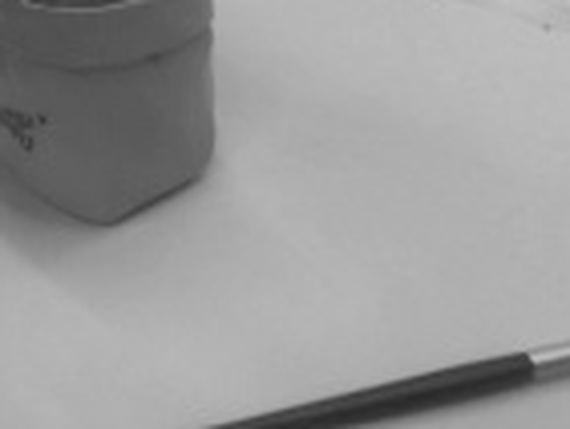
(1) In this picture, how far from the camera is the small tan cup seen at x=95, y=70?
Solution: 24.5 centimetres
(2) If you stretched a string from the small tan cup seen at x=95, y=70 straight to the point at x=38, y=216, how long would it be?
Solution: 6.2 centimetres
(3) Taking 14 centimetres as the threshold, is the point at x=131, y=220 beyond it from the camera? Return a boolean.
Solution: True
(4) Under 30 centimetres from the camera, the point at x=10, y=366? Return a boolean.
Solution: True
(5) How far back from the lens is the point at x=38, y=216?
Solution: 28.3 centimetres
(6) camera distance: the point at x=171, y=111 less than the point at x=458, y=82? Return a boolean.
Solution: True
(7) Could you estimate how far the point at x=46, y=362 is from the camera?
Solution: 23.5 centimetres
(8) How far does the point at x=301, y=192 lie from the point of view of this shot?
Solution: 30.0 centimetres
